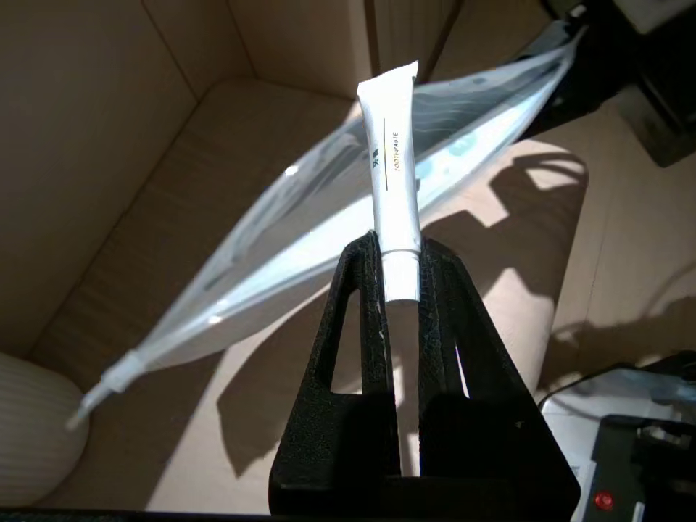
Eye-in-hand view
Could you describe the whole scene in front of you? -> Your black gripper is holding a white toothpaste tube near a clear plastic bag above a pale, light-brown surface. Strong light throws dark shadows across that surface. Dark equipment is visible on the right, and a white ribbed object sits at the left edge.
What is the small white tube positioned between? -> Your two black gripper fingers
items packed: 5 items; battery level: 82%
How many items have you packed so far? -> 5 items
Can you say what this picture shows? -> A black gripper holds a small white toothpaste tube in front of a clear plastic bag that is stretched open.
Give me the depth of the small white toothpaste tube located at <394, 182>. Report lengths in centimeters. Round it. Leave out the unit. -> 12
